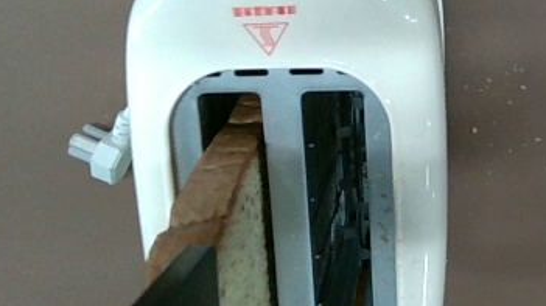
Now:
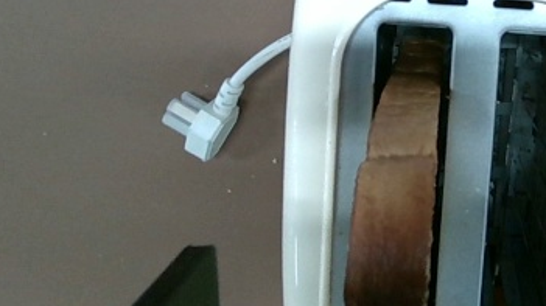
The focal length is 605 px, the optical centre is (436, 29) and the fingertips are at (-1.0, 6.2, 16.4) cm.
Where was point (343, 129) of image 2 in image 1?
[179, 184]
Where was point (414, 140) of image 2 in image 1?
[209, 206]
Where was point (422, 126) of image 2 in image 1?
[218, 191]
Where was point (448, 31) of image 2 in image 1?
[257, 96]
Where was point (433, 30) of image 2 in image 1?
[246, 94]
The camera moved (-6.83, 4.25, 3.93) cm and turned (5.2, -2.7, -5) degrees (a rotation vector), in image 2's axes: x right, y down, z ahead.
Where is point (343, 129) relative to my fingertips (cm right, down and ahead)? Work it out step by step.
Match in image 1: (179, 184)
Lens distortion: small
With the camera's turn undone = (179, 184) rotated by (-5.2, 2.7, 5) degrees = (191, 218)
Parallax in x = 191 - 343 = -152 px
Pixels from centre = 191 - 436 = -245 px
Depth = (focal length × move right - pixels from centre × move ahead) / parallax = (605 × (-6.83) - (-245) × 3.93) / (-152) = (-4132.15 - (-962.85)) / (-152) = -3169.3 / (-152) = 20.9 cm
Right of the camera = (x - centre x) × depth / focal length = (343 - 436) × 20.9 / 605 = -3.2 cm
Down from the camera = (y - centre y) × depth / focal length = (129 - 29) × 20.9 / 605 = 3.5 cm
Offset = (right, down, depth) - fingertips = (-3.2, 3.5, 20.9) - (-1.0, 6.2, 16.4) = (-2.2, -2.7, 4.5) cm
Would closing now pinch that exact spot? no
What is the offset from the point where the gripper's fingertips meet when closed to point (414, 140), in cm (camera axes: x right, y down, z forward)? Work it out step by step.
Match in image 1: (209, 206)
Lens distortion: small
With the camera's turn undone = (209, 206) rotated by (-5.2, 2.7, 5) degrees = (218, 244)
Parallax in x = 218 - 414 = -196 px
Pixels from centre = 218 - 436 = -218 px
Depth = (focal length × move right - pixels from centre × move ahead) / parallax = (605 × (-6.83) - (-218) × 3.93) / (-196) = (-4132.15 - (-856.74)) / (-196) = -3275.41 / (-196) = 16.7 cm
Right of the camera = (x - centre x) × depth / focal length = (414 - 436) × 16.7 / 605 = -0.6 cm
Down from the camera = (y - centre y) × depth / focal length = (140 - 29) × 16.7 / 605 = 3.1 cm
Offset = (right, down, depth) - fingertips = (-0.6, 3.1, 16.7) - (-1.0, 6.2, 16.4) = (0.4, -3.1, 0.3) cm
Would closing now pinch that exact spot? no
